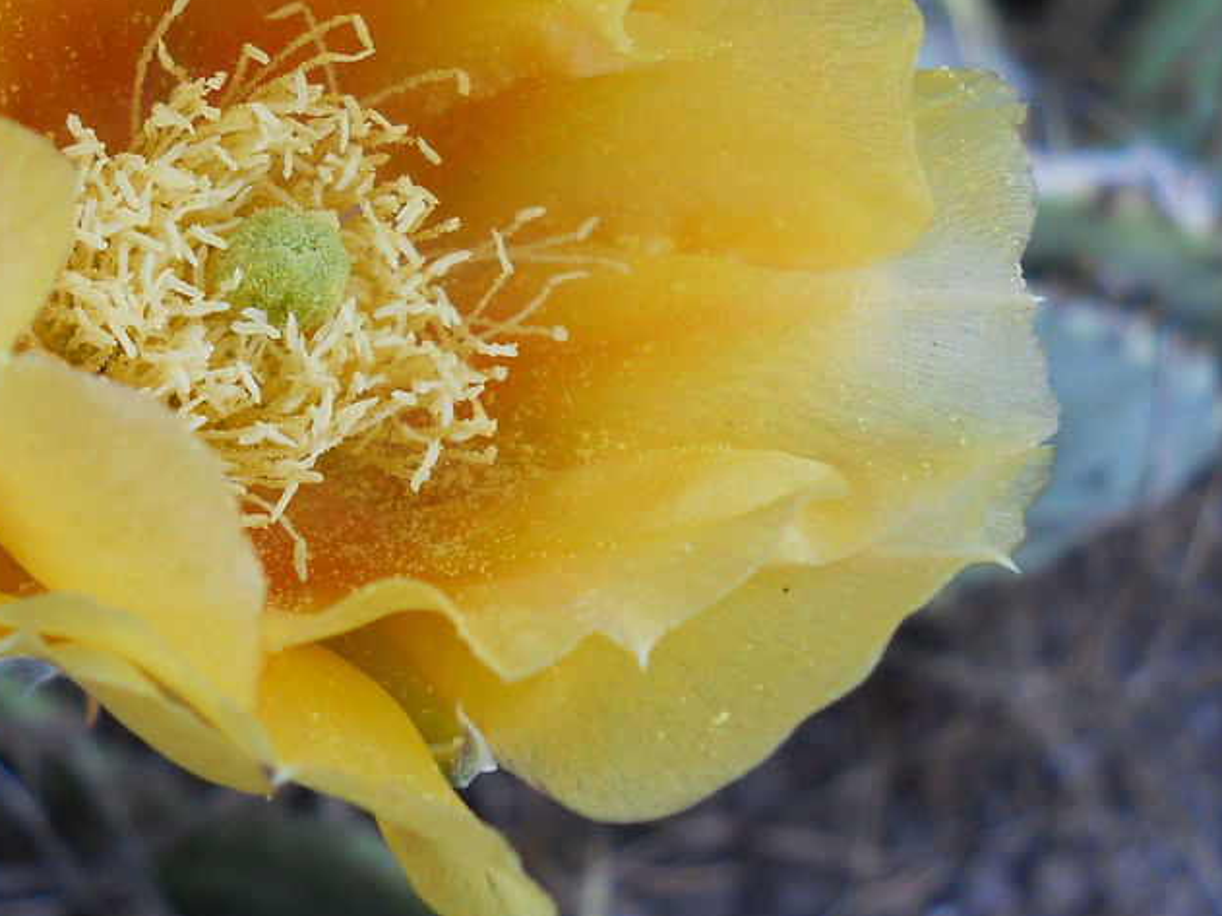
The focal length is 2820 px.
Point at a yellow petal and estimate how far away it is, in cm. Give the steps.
Position in the image: (690, 682)
Opposite edges: (490, 748), (1031, 496)
Size in the image = sqrt((1031 - 490)^2 + (748 - 496)^2) = 597 px
True size ≈ 2.9 cm
Depth = focal length * true size / size in the image = 2820 * 2.9 / 597 = 13.7 cm
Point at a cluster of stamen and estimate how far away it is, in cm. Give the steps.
Position in the image: (303, 192)
Opposite edges: (136, 90), (479, 461)
Size in the image = sqrt((479 - 136)^2 + (461 - 90)^2) = 505 px
True size ≈ 2.7 cm
Depth = focal length * true size / size in the image = 2820 * 2.7 / 505 = 15.1 cm
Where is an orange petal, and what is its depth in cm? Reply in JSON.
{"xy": [24, 413], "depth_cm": 12.0}
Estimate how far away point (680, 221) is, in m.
0.149
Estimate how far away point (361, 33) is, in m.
0.147
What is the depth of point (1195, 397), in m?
0.236
